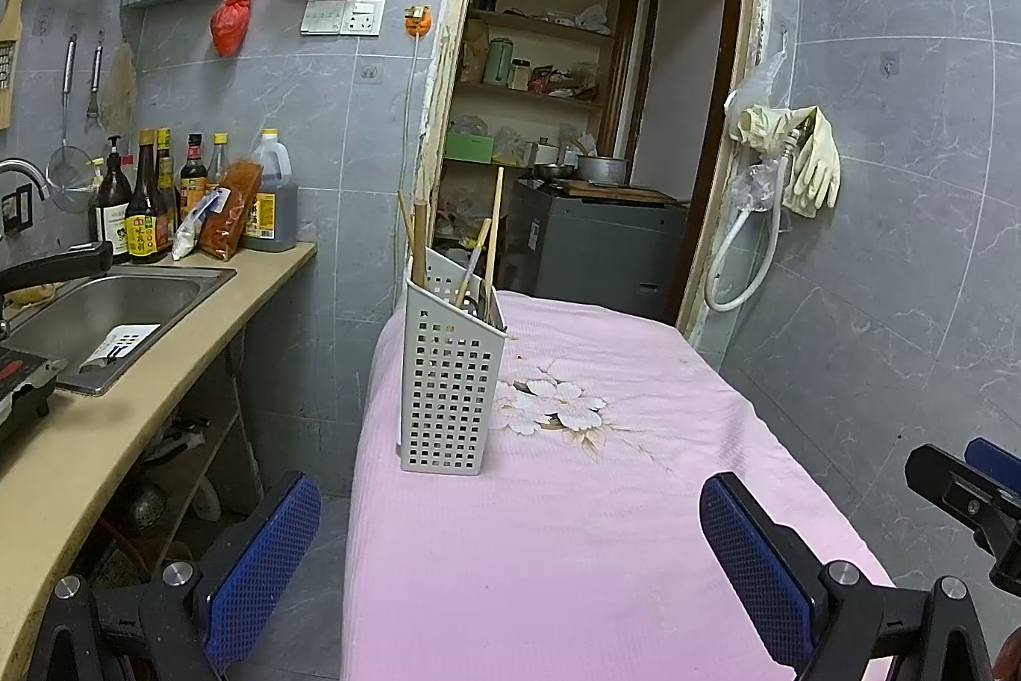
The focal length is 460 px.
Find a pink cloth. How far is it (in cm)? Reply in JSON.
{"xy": [548, 628], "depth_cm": 25.7}
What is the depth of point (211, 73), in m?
0.715
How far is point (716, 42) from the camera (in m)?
1.204
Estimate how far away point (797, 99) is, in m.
0.848
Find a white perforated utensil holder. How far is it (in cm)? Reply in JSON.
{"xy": [453, 348], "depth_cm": 32.9}
